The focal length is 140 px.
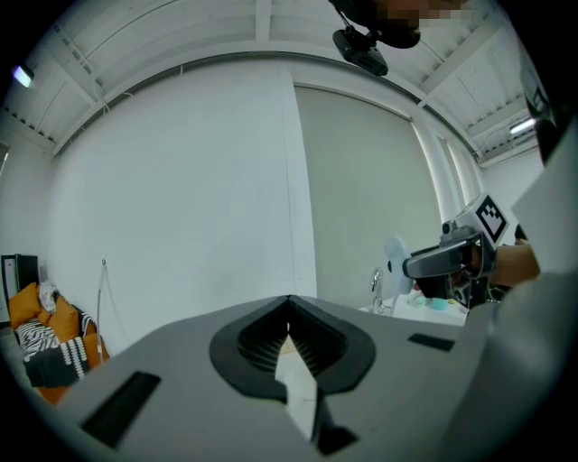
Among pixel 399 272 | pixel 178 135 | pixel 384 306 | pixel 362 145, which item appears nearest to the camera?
pixel 399 272

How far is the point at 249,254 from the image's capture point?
0.530m

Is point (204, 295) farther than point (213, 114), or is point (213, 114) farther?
point (213, 114)

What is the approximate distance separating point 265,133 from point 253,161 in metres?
0.182

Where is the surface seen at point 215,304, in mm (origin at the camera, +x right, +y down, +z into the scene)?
(-306, 314, 489)

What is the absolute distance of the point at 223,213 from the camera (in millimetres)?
534

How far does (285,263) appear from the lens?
543 millimetres

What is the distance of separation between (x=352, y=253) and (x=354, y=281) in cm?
18.3

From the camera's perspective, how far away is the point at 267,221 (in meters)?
0.553

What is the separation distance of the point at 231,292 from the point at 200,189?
0.466 m

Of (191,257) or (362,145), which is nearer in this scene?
(191,257)

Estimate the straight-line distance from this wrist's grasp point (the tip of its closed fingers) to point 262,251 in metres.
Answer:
0.443

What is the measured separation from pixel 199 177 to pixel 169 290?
532mm

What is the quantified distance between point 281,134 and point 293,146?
3.72 inches

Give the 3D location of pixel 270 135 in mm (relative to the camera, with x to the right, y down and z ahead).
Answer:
(-91, -476, 602)

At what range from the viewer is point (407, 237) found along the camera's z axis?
88.6 centimetres

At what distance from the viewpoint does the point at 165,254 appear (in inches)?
18.84

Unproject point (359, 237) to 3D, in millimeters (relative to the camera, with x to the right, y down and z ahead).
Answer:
(462, 50, 820)

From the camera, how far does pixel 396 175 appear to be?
3.036 ft

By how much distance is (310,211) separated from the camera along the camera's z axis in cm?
58.1

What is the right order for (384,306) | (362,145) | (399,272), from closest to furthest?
(399,272)
(384,306)
(362,145)

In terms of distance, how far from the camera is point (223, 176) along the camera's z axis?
55.0cm

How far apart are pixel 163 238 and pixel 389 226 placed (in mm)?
1365

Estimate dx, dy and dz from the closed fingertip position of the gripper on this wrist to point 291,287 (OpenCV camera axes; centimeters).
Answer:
(0.3, 18.4, 42.5)

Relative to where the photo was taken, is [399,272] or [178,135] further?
[178,135]

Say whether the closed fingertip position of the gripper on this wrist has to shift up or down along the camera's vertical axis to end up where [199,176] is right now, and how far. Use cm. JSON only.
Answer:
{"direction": "up", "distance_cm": 30.1}

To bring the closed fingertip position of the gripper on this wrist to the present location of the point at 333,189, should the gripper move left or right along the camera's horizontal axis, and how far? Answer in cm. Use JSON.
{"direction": "right", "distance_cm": 28.0}
